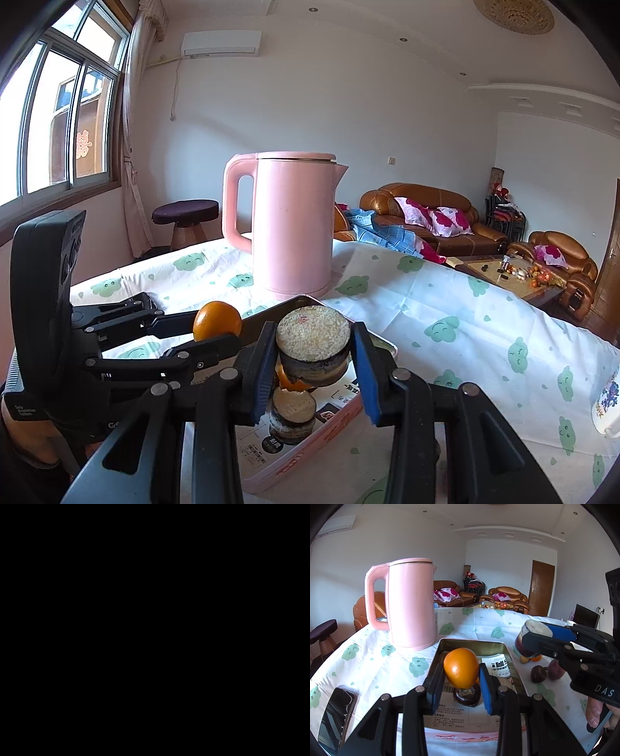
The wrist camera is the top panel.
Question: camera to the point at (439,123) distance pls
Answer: It's roughly 258 cm from the lens.

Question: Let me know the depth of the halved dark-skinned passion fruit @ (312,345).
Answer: Somewhere near 10 cm.

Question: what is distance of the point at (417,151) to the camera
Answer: Around 267 cm.

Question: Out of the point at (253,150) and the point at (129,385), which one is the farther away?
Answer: My answer is the point at (253,150).

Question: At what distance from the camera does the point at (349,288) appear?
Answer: Roughly 42 cm.

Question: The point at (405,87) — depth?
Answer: About 224 cm.

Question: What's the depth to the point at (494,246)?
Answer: Close to 247 cm.

